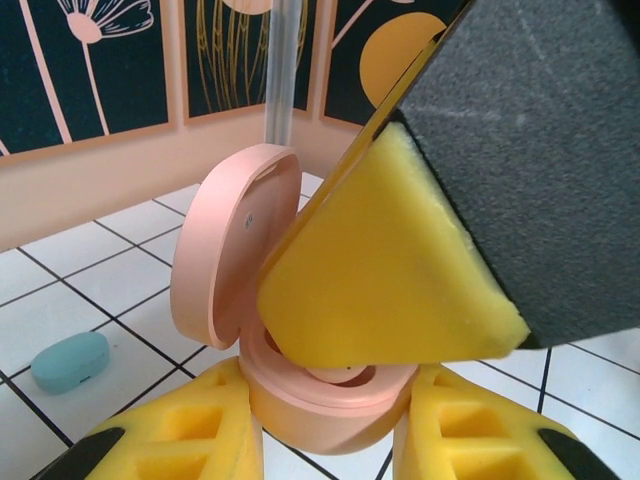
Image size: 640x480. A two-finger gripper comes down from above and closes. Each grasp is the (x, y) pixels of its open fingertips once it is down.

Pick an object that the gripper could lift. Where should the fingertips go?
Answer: [[31, 403], [112, 337]]

